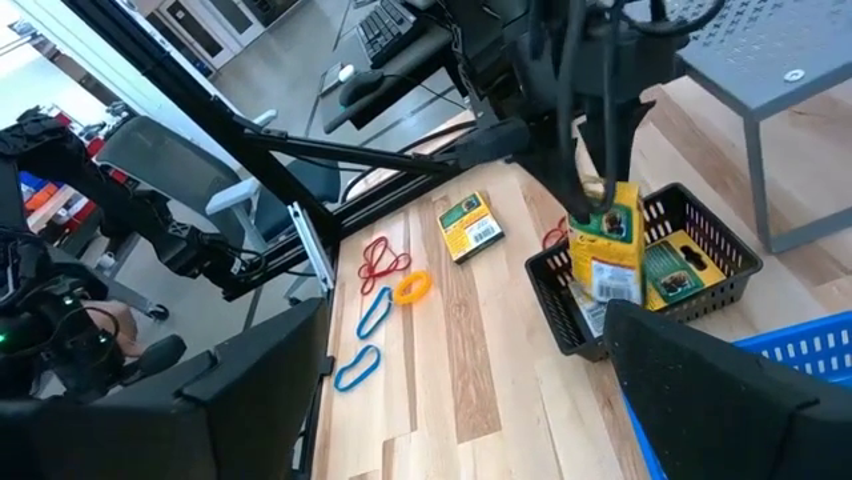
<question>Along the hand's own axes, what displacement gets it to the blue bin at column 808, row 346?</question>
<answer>229 mm right; 100 mm down; 133 mm forward</answer>
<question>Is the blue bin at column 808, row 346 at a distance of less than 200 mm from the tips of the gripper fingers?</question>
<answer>No</answer>
